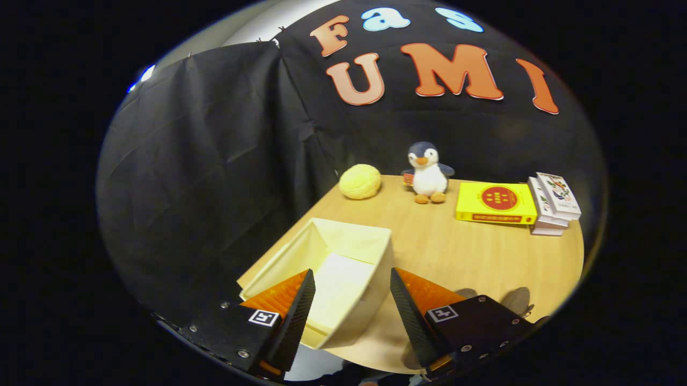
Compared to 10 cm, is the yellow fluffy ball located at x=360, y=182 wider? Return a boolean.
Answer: true
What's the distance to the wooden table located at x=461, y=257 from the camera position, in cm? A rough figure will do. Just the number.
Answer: 36
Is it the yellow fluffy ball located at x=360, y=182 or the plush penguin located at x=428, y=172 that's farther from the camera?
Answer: yellow fluffy ball
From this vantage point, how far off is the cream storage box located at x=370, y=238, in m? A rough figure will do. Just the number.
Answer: 0.35
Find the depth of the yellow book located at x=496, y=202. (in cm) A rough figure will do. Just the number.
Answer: 39
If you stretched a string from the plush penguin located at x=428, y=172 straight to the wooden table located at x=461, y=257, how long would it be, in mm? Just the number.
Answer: 337
